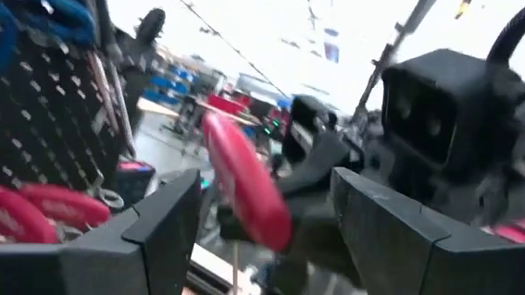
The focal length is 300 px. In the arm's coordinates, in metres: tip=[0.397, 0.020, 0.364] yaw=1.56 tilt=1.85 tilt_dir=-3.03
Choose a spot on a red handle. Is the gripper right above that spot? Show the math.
Red handle: pixel (241, 179)
Spot straight below the gripper: (261, 204)
Offset right in the image ≈ -0.010 m
Offset up in the image ≈ 0.006 m
Image right, in the arm's axes = (cos(yaw), sin(yaw)) = (cos(1.56), sin(1.56)) = (0.011, 1.000)
Image up, in the arm's axes = (-sin(yaw), cos(yaw)) = (-1.000, 0.011)
Move = offset right × image right + offset up × image up = -0.010 × (0.011, 1.000) + 0.006 × (-1.000, 0.011) = (-0.006, -0.010) m
Goal = tip + move = (0.397, 0.020) + (-0.006, -0.010) = (0.391, 0.010) m
Distance to move = √((-0.006)² + (-0.010)²) = 0.012 m
Lined up (within 0.02 m)? 0.012 < 0.02, so yes
